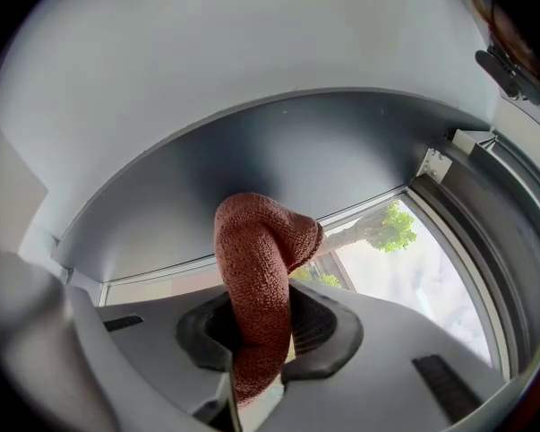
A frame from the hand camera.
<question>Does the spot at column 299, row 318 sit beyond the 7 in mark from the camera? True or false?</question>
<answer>false</answer>
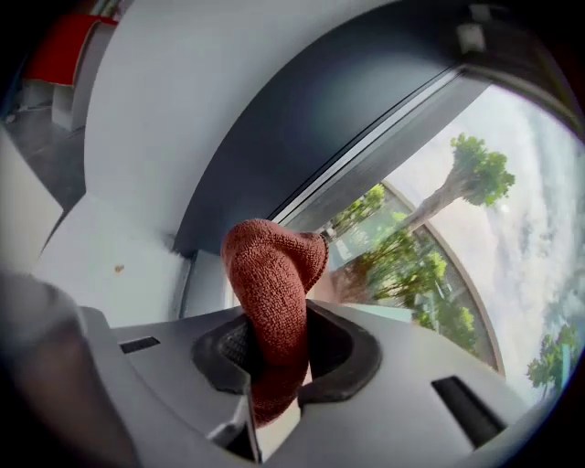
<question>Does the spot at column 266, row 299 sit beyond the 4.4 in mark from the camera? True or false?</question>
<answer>false</answer>
